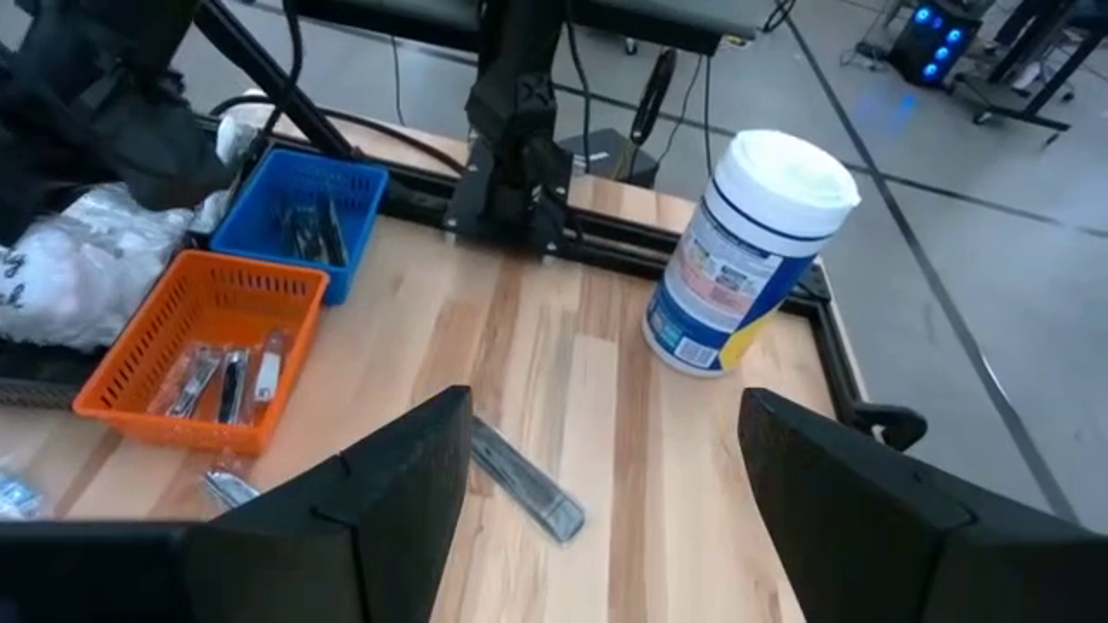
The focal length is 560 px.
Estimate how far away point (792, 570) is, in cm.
8.7
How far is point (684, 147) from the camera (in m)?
2.688
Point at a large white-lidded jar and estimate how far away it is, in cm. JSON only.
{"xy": [745, 260], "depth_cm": 44.1}
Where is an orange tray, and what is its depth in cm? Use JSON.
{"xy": [198, 338], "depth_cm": 44.7}
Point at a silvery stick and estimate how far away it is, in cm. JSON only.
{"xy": [527, 488], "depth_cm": 42.7}
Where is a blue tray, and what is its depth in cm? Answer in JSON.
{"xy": [312, 206], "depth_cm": 55.9}
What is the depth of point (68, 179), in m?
0.329
